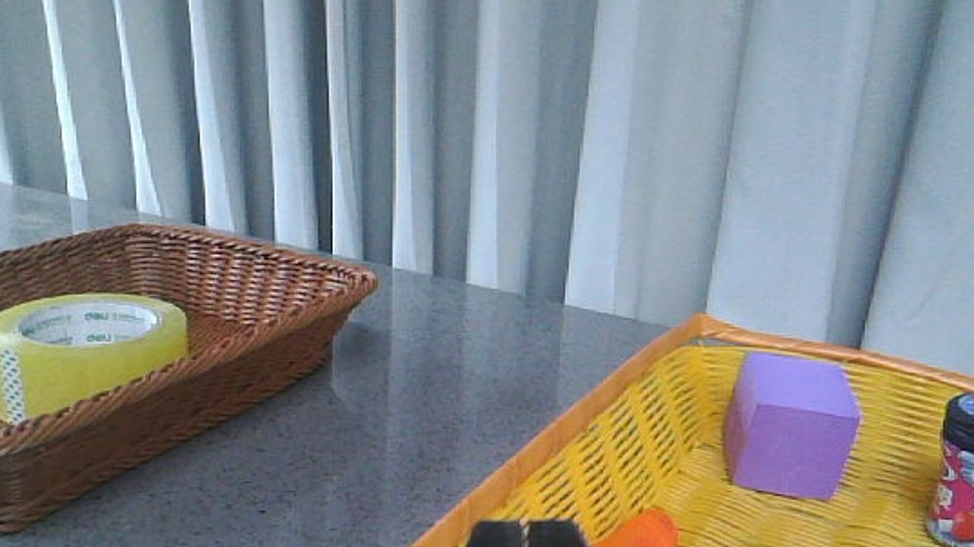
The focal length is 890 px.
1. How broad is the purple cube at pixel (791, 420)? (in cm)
7.4 cm
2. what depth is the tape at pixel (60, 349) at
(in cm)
52.4 cm
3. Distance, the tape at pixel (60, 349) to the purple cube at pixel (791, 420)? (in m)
0.419 m
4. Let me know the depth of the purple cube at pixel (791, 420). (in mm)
494 mm
